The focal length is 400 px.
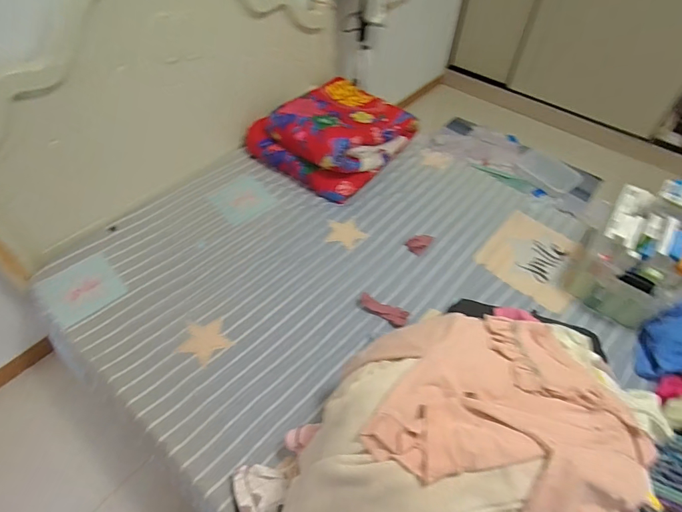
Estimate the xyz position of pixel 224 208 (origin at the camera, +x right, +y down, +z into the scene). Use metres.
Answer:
(-0.444, -0.181, 1.510)

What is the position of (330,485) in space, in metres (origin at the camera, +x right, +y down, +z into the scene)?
(-0.016, 0.366, 0.634)

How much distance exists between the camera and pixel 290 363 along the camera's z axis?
1135 millimetres

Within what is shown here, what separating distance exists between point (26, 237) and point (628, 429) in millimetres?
1623

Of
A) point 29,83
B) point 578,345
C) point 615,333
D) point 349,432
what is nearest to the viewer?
point 349,432

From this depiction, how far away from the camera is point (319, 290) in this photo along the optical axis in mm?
1296

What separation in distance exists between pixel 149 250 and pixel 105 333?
1.080 feet

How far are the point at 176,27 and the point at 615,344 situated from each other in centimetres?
172.4

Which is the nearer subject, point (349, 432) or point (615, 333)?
point (349, 432)

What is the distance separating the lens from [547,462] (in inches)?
22.25

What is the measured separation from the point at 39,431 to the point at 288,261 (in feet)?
3.84

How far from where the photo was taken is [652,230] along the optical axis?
43.03 inches

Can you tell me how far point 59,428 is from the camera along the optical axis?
4.991 ft

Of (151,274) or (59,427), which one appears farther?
(59,427)

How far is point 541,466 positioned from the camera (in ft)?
1.85

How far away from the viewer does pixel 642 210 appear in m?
1.15

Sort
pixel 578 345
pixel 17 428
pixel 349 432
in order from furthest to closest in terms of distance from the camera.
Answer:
1. pixel 17 428
2. pixel 578 345
3. pixel 349 432

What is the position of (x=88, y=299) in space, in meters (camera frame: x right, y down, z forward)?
(-0.794, 0.138, 1.249)

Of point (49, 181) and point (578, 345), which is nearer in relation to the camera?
point (578, 345)

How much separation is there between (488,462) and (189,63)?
4.930 feet

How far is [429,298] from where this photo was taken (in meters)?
1.30

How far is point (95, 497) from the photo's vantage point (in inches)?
49.96

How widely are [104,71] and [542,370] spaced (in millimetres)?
1430
